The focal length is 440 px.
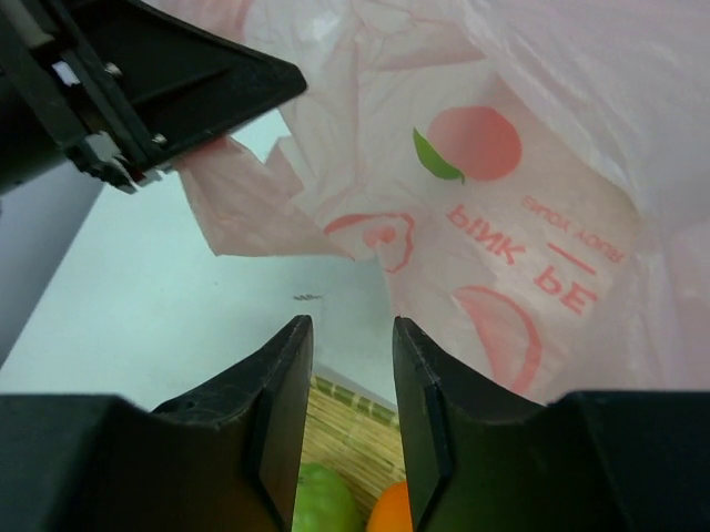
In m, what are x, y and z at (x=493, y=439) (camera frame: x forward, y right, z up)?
(0.051, 0.017, -0.021)

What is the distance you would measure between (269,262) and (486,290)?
192 mm

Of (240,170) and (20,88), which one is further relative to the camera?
(240,170)

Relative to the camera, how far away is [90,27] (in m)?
0.165

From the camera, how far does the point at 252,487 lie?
70 mm

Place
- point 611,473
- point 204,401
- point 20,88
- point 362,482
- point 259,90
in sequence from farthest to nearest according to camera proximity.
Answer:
1. point 362,482
2. point 259,90
3. point 20,88
4. point 204,401
5. point 611,473

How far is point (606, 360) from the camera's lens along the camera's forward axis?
0.749ft

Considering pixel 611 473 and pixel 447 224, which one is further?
pixel 447 224

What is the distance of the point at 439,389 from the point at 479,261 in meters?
0.208

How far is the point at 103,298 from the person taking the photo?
0.484 metres

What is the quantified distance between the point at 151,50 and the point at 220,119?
0.036 meters

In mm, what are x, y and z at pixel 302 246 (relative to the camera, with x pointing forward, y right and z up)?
(219, -24, 9)

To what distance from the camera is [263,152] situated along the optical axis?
0.439 metres

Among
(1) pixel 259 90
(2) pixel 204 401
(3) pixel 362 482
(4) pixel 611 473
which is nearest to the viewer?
(4) pixel 611 473

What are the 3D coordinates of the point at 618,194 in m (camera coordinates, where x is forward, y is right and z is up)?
(0.257, 0.159, 0.041)

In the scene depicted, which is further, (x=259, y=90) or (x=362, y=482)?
(x=362, y=482)

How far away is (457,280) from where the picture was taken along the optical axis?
27.8 centimetres

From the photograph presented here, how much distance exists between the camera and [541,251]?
263 mm

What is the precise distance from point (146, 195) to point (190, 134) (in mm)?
390

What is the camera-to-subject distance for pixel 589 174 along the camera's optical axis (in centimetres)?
26.7

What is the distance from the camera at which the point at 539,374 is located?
0.241 metres

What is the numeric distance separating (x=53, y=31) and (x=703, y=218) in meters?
0.304

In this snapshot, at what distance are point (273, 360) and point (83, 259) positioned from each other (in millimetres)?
546
